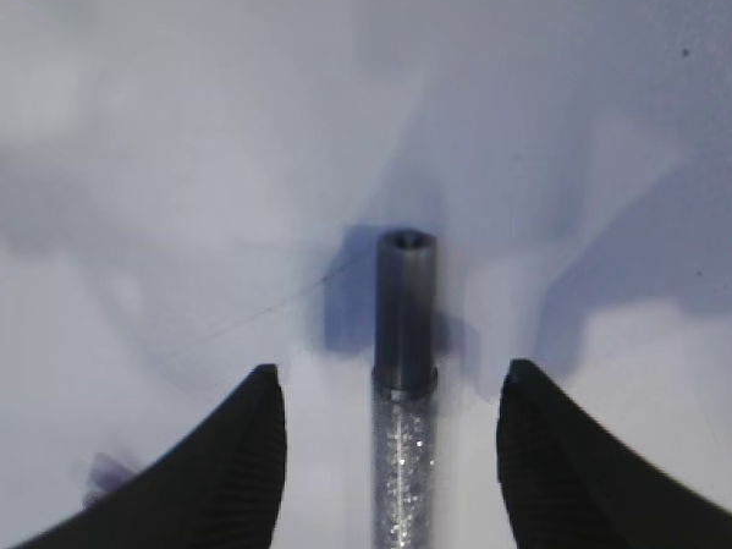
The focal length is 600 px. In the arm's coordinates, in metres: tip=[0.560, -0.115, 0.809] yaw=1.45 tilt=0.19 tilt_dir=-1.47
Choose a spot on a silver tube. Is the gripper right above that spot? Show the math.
Silver tube: at (403, 410)
Going straight down, the gripper lands at: (387, 379)
Gap right in the image: about 0.004 m
Gap up in the image: about -0.006 m
Image right, in the arm's axes = (cos(yaw), sin(yaw)) = (cos(1.45), sin(1.45)) = (0.121, 0.993)
Image up, in the arm's axes = (-sin(yaw), cos(yaw)) = (-0.993, 0.121)
Move = gap right * image right + gap up * image up = 0.004 * (0.121, 0.993) + (-0.006) * (-0.993, 0.121) = (0.006, 0.003) m
New position = tip + move = (0.560, -0.115) + (0.006, 0.003) = (0.566, -0.112) m
Length of the move = sqrt(0.006^2 + 0.003^2) = 0.007 m
Lined up (within 0.02 m)? 0.007 < 0.02, so yes
